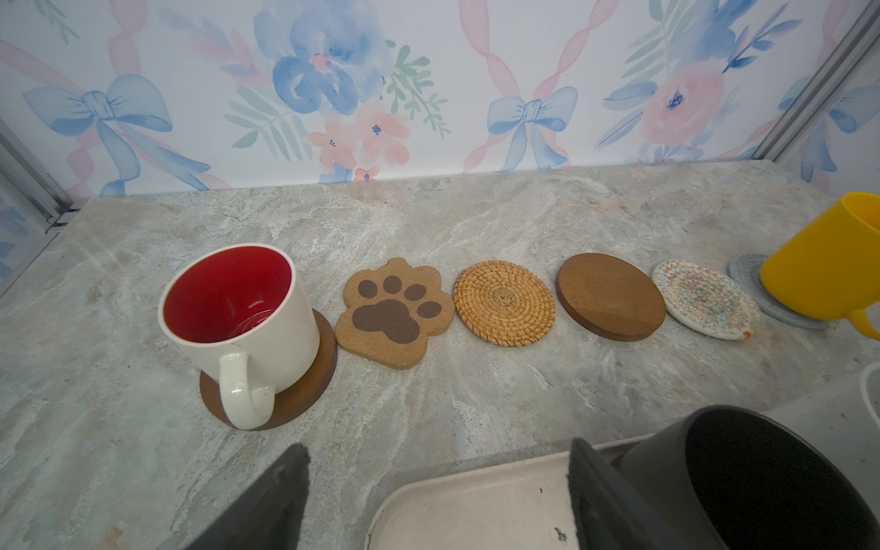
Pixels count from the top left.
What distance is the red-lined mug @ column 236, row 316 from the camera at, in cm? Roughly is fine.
From the viewpoint of this photo, the red-lined mug @ column 236, row 316 is 25 cm away.
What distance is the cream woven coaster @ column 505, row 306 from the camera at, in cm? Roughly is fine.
From the viewpoint of this photo, the cream woven coaster @ column 505, row 306 is 32 cm away.
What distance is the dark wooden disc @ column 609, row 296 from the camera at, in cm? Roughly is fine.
From the viewpoint of this photo, the dark wooden disc @ column 609, row 296 is 33 cm away.
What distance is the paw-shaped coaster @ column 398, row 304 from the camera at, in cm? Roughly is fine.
From the viewpoint of this photo, the paw-shaped coaster @ column 398, row 304 is 31 cm away.
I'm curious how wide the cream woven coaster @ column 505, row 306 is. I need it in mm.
A gripper closing on the cream woven coaster @ column 505, row 306 needs an opening of about 107 mm.
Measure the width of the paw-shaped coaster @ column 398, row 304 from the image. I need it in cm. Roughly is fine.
The span of the paw-shaped coaster @ column 398, row 304 from edge to edge is 11 cm.
